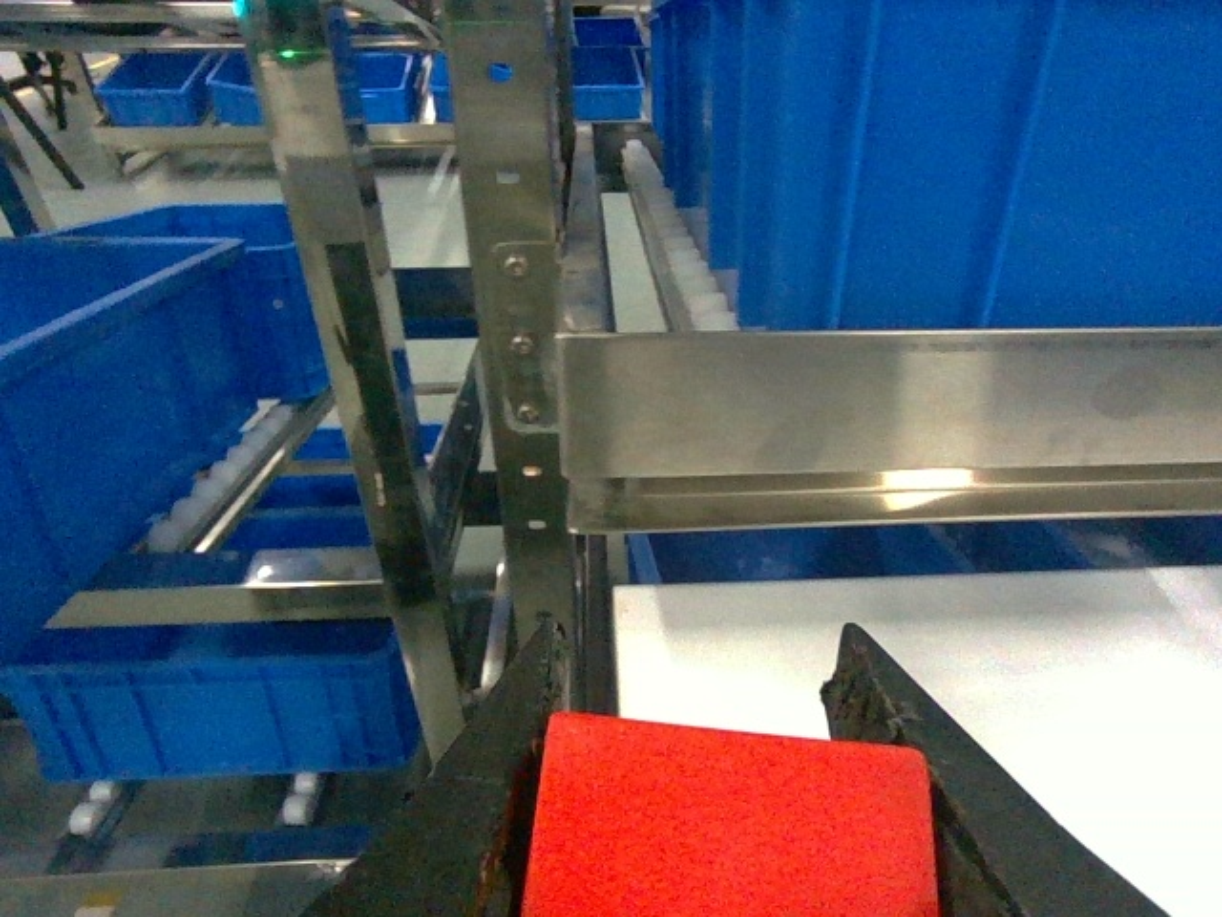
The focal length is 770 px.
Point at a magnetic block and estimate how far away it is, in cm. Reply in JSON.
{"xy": [732, 818], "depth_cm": 6.5}
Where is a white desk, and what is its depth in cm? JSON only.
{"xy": [995, 660], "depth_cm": 41.8}
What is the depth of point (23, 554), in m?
0.46
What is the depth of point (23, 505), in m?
0.46
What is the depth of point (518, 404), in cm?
48.9
